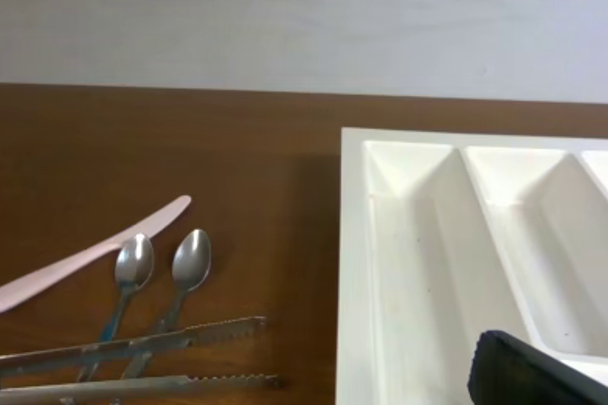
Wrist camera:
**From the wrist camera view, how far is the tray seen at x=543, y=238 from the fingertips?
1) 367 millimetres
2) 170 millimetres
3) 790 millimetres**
1

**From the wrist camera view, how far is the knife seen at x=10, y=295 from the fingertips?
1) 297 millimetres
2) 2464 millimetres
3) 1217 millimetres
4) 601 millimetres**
1

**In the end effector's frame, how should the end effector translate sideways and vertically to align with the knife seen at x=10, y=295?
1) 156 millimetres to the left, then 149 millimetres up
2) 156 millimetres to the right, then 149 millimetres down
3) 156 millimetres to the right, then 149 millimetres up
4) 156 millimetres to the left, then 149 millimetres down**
4

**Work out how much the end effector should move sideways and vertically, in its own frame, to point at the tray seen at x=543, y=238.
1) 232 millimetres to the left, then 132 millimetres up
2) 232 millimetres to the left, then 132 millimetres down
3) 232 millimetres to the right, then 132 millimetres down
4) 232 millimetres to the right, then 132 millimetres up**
3

